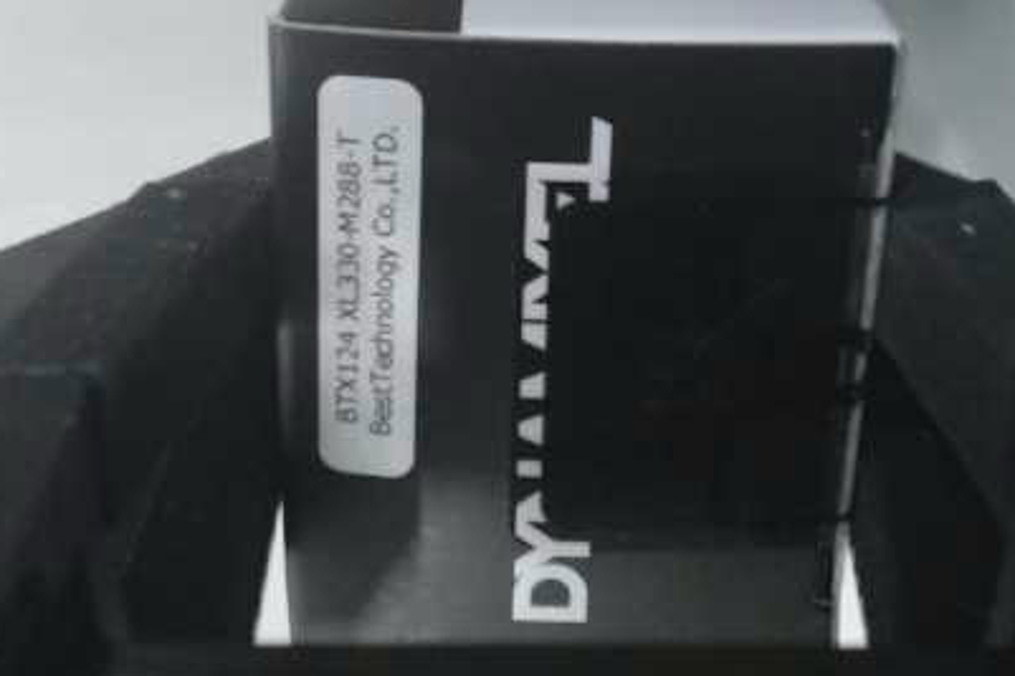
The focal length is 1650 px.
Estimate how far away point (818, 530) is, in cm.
13.3
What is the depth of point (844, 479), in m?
0.13
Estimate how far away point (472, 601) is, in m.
0.14
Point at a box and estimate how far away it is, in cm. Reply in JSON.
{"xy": [580, 105], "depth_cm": 12.0}
